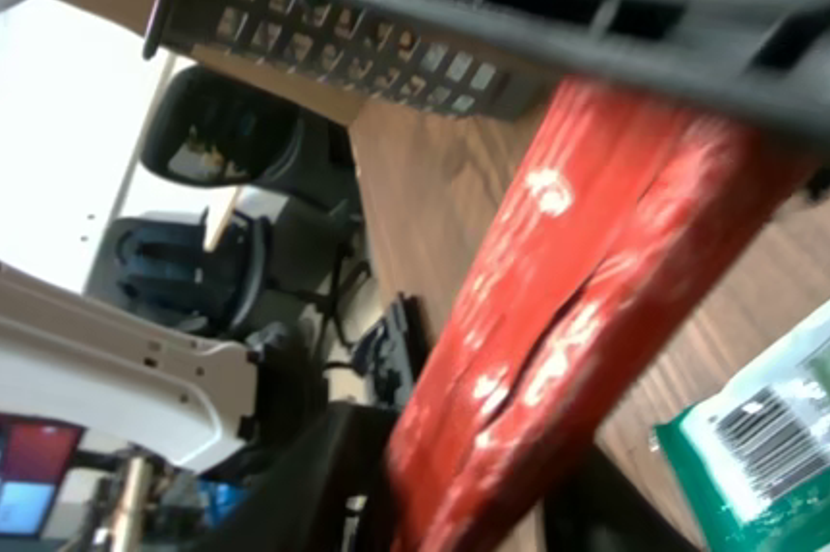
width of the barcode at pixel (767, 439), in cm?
2.9
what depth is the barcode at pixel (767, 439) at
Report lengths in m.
0.251
